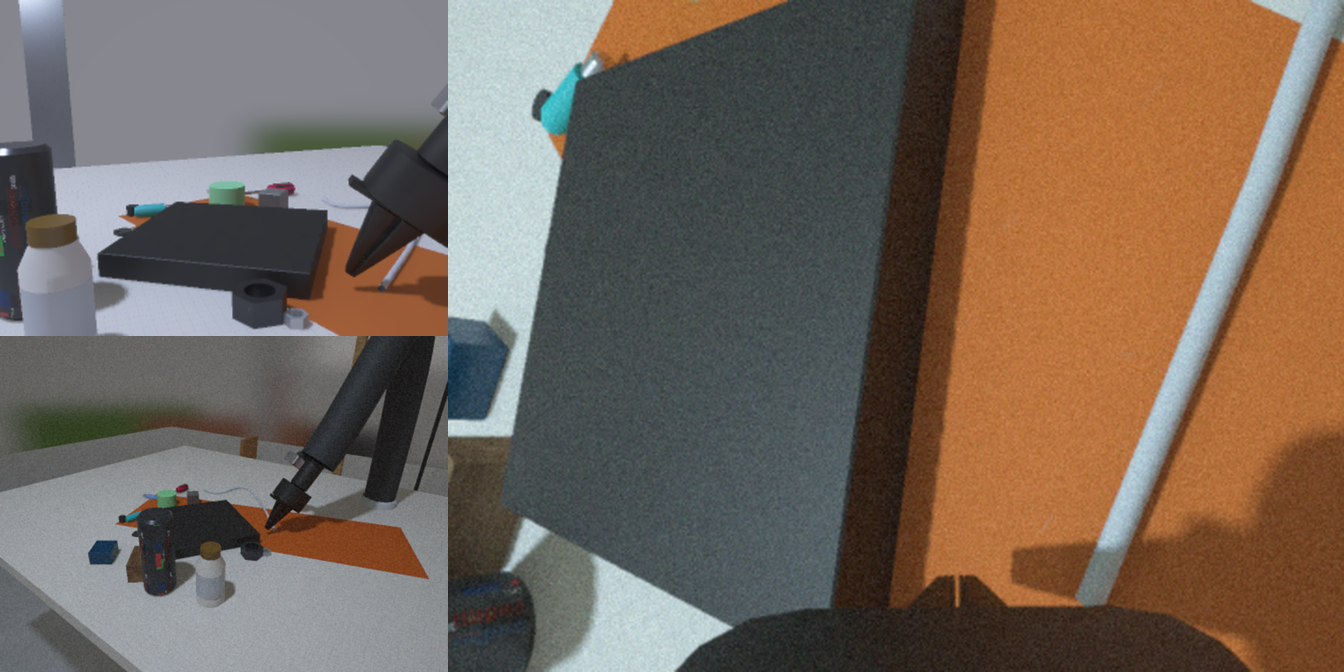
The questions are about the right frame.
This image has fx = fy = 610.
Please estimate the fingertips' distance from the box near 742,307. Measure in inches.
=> 4.1
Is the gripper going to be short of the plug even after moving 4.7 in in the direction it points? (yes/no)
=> yes
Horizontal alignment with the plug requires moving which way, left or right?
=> left
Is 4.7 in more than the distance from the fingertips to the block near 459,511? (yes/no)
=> no
